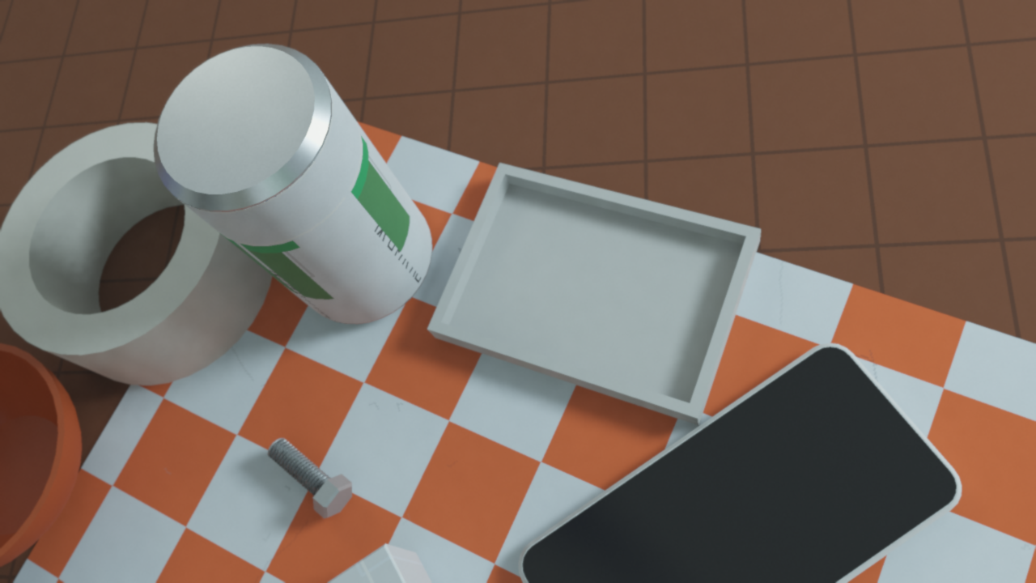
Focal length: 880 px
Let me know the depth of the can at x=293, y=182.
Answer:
Its depth is about 29.0 cm.
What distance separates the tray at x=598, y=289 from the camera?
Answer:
That's 37.7 cm.
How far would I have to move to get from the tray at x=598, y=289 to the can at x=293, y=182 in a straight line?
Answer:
I'd say 14.3 cm.
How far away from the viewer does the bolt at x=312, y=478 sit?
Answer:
The camera is 36.4 cm from the bolt at x=312, y=478.
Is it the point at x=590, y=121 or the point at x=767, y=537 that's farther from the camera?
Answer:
Farther: the point at x=590, y=121
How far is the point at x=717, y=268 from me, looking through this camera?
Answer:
36.9 cm or so.
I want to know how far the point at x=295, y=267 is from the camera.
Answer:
Its depth is about 33.5 cm.
